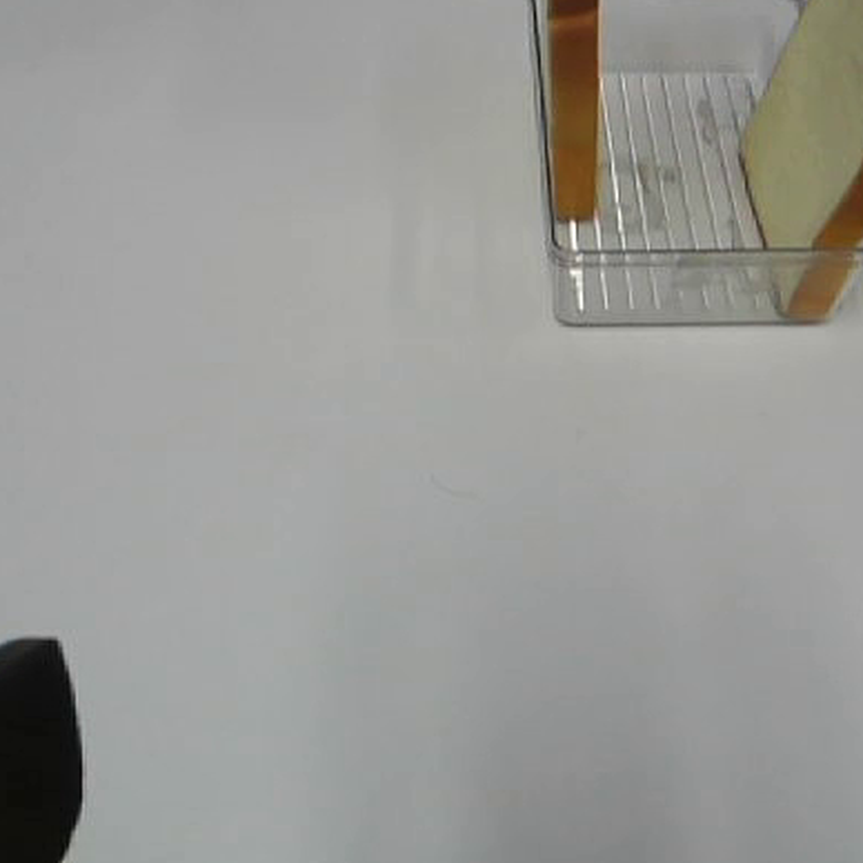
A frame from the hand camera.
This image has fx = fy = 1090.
depth at the bread slice at (841, 114): 42.6 cm
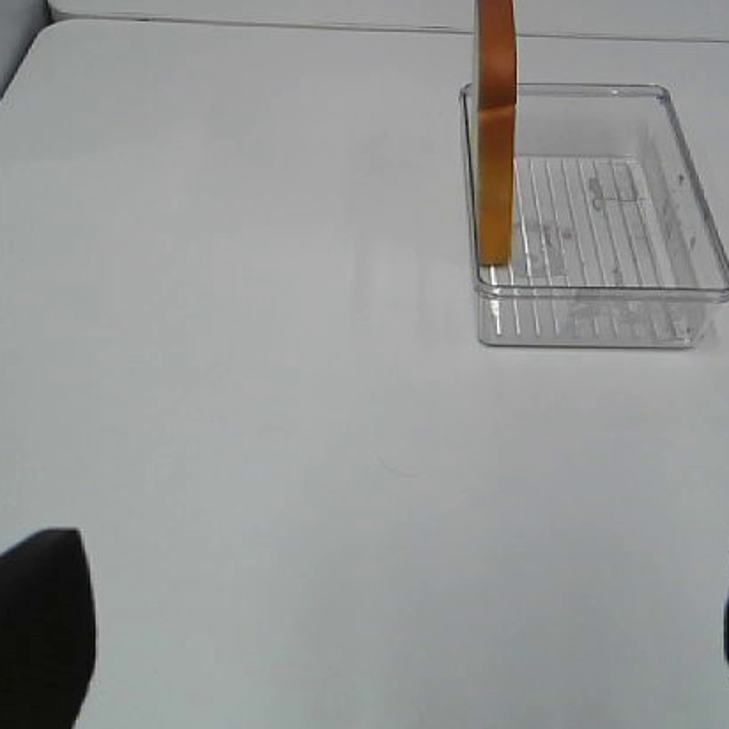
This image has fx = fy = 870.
depth at the bread slice at (496, 59): 44.3 cm
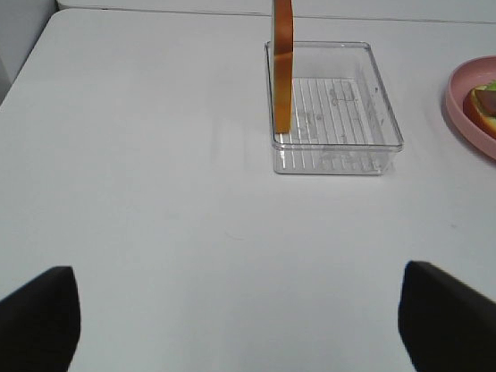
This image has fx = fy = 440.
depth at the bread slice at (282, 23): 44.5 cm
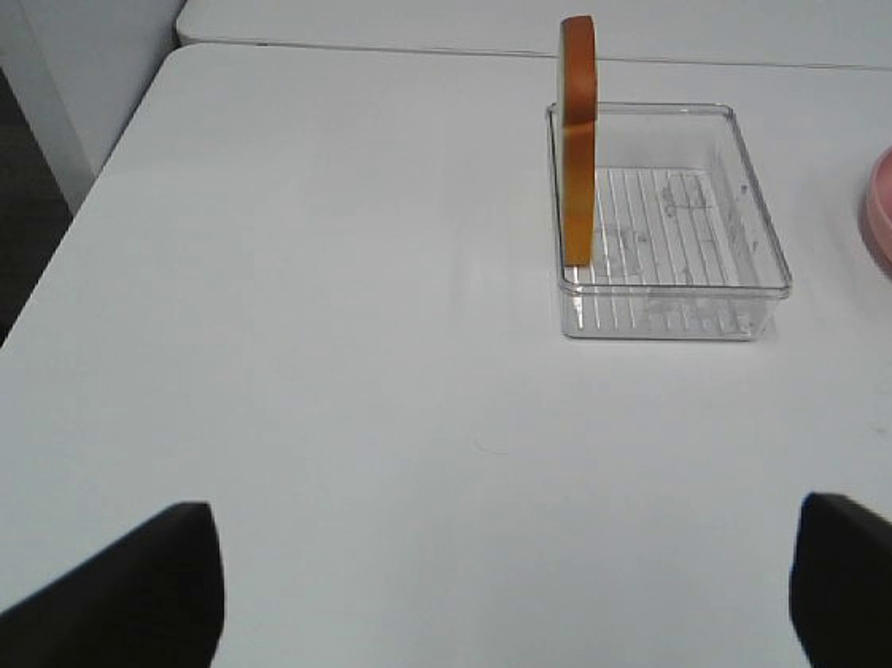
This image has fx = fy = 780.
depth at the bread slice at (577, 59): 45.0 cm
